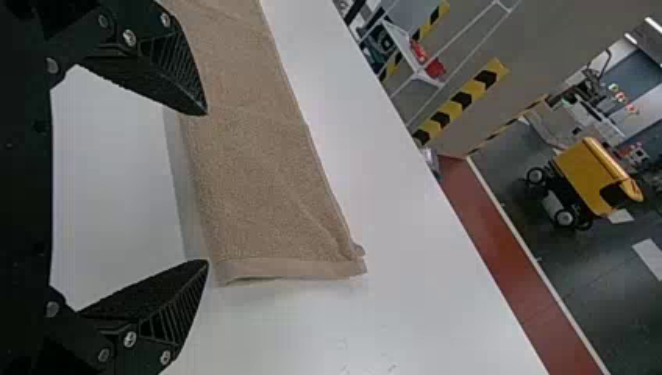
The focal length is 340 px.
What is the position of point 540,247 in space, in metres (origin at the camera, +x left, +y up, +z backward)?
(-1.836, -0.552, -3.015)

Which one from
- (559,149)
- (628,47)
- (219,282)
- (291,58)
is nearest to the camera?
(219,282)

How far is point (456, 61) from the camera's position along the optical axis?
2.26 meters

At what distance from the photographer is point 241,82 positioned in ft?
1.37

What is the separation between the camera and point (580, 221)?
141.32 inches

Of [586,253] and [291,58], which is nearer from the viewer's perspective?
[291,58]

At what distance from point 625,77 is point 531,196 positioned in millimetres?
6128

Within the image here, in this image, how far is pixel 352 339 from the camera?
1.017 feet

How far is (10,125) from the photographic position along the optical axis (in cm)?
9.4

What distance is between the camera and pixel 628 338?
291.7cm

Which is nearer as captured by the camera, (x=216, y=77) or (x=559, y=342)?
(x=216, y=77)

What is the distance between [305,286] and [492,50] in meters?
2.25

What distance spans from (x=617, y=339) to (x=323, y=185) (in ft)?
11.71

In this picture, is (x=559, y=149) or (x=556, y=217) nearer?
(x=556, y=217)

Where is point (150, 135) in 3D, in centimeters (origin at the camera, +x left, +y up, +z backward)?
(17.1, 4.7, -31.1)

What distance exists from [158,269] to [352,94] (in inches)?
17.43

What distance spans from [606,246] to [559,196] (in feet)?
4.29

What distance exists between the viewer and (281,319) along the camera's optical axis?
0.28 meters

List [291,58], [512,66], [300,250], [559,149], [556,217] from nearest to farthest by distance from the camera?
[300,250] → [291,58] → [512,66] → [556,217] → [559,149]

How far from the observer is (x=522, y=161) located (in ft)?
14.14

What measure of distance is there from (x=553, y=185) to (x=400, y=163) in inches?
154.34

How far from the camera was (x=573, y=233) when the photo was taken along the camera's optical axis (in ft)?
12.56

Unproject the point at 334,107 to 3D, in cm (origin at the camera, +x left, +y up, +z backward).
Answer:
(0.2, 12.5, -53.8)
